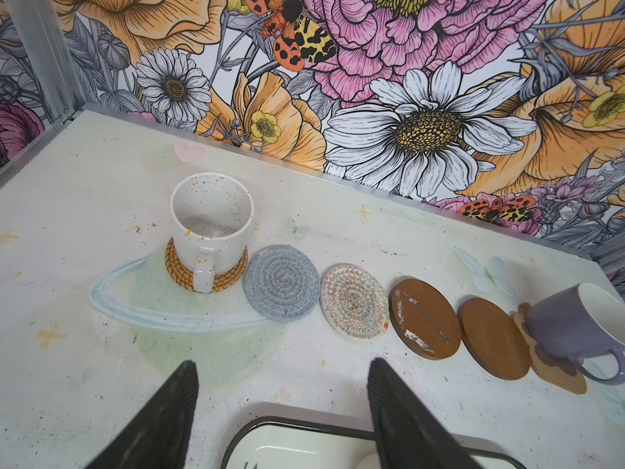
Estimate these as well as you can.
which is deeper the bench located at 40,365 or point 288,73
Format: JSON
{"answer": "point 288,73"}
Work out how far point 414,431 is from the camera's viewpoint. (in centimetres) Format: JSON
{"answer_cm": 6.9}
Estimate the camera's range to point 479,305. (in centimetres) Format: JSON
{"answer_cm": 45.7}
